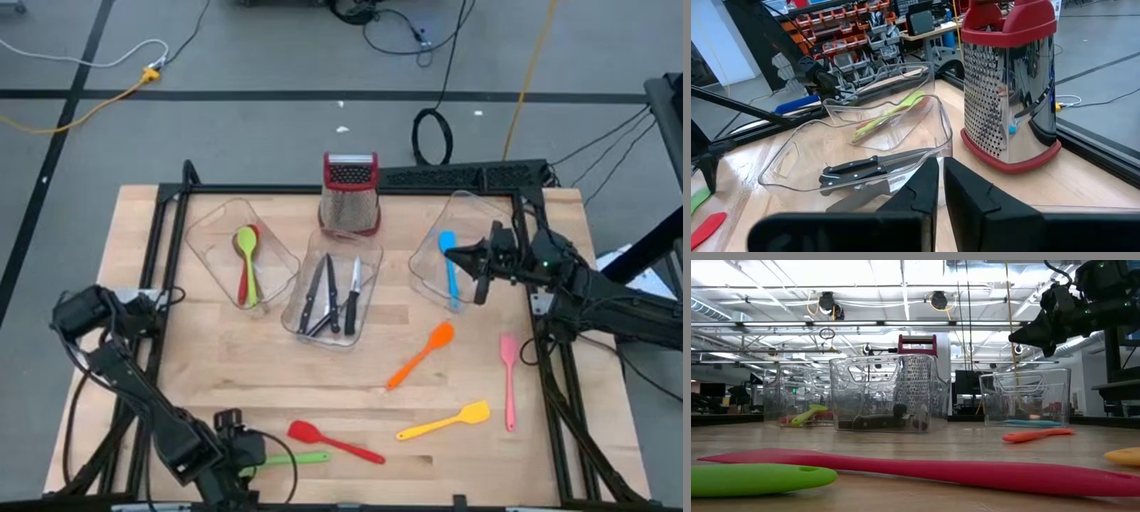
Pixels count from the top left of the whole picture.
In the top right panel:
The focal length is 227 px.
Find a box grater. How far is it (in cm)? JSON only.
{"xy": [1010, 79], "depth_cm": 28.2}
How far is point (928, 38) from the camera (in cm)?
224.5
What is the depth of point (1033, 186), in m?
0.313
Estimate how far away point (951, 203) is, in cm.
8.6
